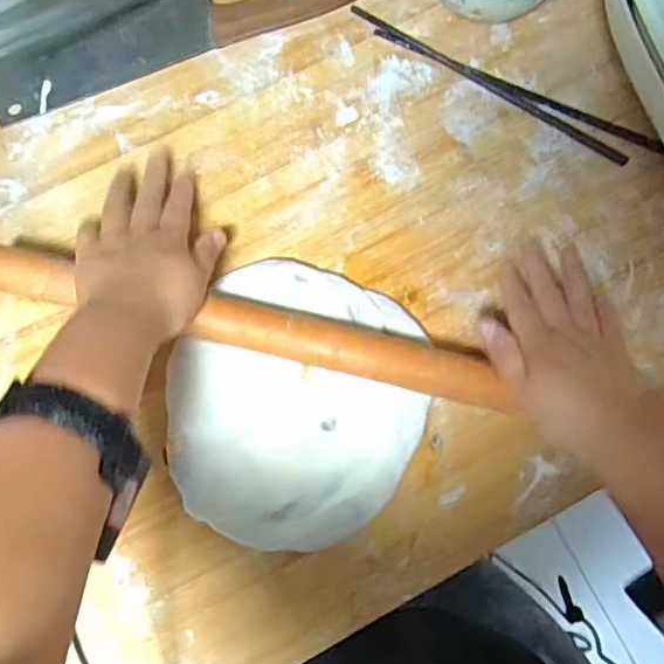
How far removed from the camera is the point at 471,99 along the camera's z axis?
1.666 feet

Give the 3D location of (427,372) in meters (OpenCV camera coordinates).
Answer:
(0.065, 0.027, 0.448)

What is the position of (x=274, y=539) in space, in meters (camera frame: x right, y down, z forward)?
(-0.040, 0.143, 0.451)

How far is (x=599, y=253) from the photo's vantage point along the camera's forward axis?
499mm

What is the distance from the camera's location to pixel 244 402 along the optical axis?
1.513ft

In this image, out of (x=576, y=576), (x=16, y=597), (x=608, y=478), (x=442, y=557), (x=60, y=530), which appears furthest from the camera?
(x=576, y=576)

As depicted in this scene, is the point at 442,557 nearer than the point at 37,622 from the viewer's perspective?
No

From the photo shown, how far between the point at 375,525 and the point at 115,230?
0.889ft

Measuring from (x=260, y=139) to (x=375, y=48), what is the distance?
118mm

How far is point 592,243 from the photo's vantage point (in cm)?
50.0

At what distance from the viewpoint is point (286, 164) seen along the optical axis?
1.622ft

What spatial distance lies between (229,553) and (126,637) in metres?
0.088

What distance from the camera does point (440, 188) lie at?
1.637 ft

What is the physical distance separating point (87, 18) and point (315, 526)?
0.420m

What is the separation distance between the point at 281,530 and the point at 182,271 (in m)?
0.190

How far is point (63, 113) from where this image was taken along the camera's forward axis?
48.5 centimetres

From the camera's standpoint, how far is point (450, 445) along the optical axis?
47.6 centimetres

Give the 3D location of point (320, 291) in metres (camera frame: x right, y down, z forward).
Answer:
(-0.008, -0.029, 0.470)

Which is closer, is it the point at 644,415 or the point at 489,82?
the point at 644,415

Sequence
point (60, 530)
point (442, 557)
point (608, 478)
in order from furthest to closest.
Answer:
point (442, 557) → point (608, 478) → point (60, 530)

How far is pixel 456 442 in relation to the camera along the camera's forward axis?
0.476m

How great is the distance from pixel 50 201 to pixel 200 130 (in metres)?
0.126
